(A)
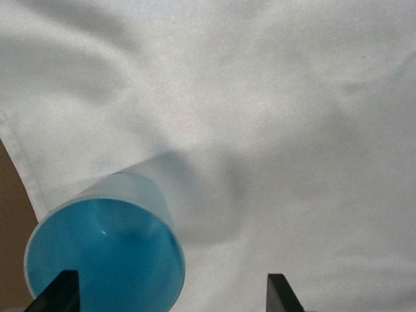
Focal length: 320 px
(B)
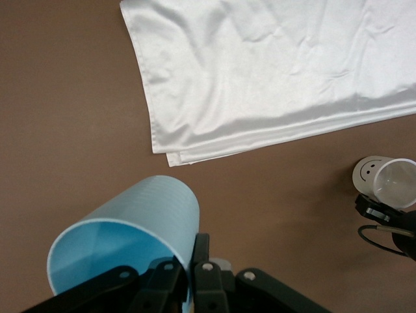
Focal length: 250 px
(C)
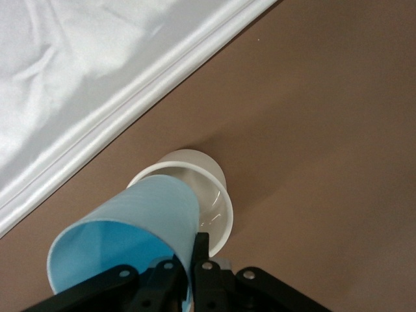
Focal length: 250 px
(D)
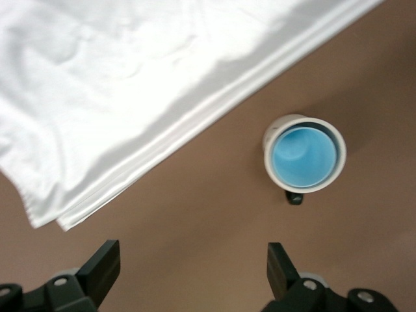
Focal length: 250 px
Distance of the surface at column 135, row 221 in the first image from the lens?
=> Roughly 232 millimetres from the viewpoint.
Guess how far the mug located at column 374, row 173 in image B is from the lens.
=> Roughly 472 millimetres from the viewpoint.
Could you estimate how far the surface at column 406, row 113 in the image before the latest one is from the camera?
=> It's about 265 millimetres away.
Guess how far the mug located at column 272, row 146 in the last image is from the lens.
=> Around 308 millimetres.
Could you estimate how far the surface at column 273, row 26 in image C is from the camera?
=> The camera is 252 millimetres from the surface at column 273, row 26 in image C.
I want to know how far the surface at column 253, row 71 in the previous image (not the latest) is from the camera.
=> Roughly 262 millimetres.
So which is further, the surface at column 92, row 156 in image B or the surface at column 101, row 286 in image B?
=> The surface at column 92, row 156 in image B is the farther one.
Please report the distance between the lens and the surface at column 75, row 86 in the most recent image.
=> The surface at column 75, row 86 in the most recent image sits about 405 millimetres away.
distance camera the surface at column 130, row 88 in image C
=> Approximately 264 millimetres.
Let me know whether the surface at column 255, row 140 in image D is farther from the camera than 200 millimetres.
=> Yes
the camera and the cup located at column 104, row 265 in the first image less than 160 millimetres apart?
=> No
